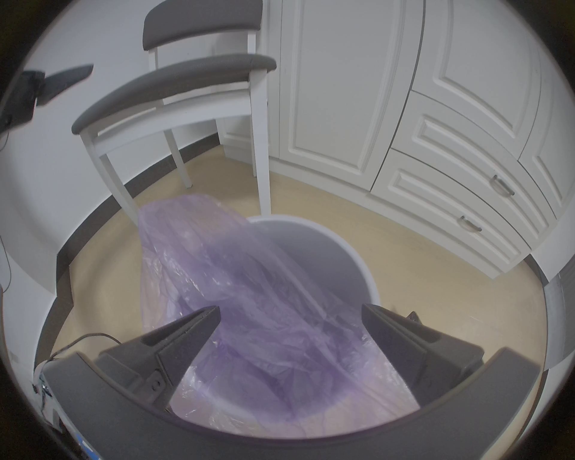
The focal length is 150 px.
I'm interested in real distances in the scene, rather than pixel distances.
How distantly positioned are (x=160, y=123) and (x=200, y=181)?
561 mm

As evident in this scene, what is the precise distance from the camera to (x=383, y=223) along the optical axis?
54.5 centimetres

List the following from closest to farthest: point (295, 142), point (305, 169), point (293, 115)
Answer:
point (293, 115)
point (295, 142)
point (305, 169)

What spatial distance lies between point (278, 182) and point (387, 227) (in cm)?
49.6

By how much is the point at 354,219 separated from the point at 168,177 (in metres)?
0.97

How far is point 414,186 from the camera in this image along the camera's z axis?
0.41 meters

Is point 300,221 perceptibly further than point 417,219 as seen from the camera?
No

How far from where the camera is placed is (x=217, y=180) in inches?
26.97

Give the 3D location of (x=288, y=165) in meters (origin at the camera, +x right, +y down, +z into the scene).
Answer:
(0.007, -0.289, 0.655)

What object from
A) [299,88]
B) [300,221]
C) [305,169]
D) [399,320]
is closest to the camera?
[399,320]

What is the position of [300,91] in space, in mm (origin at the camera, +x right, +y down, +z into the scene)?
(43, -455, 399)

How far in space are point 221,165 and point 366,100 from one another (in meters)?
0.74

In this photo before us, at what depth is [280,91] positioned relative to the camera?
0.42 meters

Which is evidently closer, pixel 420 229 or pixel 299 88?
pixel 299 88

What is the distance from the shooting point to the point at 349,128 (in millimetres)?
416

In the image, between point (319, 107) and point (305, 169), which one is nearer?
point (319, 107)

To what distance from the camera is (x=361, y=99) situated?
33.3cm

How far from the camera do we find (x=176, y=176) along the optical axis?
0.72 meters

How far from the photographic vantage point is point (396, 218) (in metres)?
0.54

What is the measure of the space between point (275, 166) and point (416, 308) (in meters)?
0.77

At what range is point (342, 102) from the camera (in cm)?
36.9

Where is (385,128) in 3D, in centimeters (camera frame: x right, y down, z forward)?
(28.6, -29.7, 35.5)

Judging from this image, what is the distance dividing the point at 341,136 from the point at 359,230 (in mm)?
328
